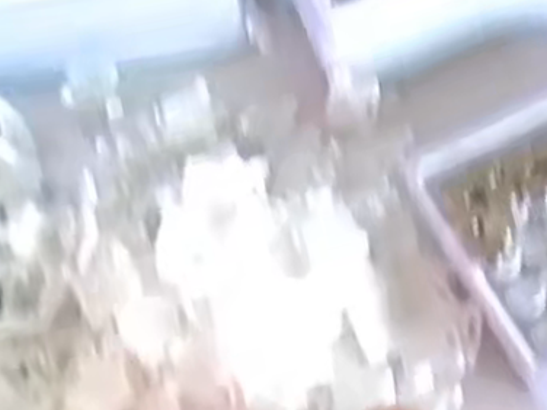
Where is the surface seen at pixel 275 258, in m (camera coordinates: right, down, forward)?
(0.001, 0.017, 0.369)

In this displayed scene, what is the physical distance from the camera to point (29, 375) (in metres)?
0.376

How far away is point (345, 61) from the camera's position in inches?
16.68

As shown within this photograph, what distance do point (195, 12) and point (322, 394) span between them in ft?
0.557

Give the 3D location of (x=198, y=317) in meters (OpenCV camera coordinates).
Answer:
(-0.023, 0.036, 0.363)

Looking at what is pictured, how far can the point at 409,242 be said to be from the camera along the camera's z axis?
383mm

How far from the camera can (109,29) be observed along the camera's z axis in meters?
0.457

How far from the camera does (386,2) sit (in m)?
0.421

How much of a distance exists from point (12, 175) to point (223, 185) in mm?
88

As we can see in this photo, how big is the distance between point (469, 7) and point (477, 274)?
0.123 meters

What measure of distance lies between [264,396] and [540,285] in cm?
9.4

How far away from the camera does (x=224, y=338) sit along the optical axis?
14.13 inches

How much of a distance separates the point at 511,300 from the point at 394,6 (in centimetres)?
13.3

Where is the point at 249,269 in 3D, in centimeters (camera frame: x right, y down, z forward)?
(-0.7, 2.1, 36.7)

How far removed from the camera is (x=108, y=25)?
17.97 inches

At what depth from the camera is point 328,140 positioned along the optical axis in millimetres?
416

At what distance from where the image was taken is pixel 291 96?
1.442 ft

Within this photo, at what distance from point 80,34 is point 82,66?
14 mm
